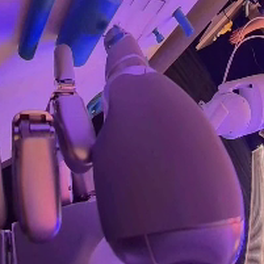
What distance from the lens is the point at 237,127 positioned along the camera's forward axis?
377 millimetres

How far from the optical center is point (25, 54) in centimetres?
10.6

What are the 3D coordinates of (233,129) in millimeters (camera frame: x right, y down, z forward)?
(233, 2, 379)

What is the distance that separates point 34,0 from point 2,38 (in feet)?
0.122

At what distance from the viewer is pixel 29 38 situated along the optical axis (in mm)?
98

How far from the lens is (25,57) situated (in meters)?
0.108

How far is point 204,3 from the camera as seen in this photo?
379 millimetres

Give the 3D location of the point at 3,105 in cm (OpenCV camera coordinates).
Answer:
(-13.6, -1.9, 15.4)

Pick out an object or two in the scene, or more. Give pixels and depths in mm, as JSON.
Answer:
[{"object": "slimmer blue peg", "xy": [37, 17], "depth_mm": 89}]

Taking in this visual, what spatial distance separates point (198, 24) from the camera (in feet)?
1.732

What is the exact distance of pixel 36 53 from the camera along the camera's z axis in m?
0.132

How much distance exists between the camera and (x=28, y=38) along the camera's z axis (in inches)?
3.87

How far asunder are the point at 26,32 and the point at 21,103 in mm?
105
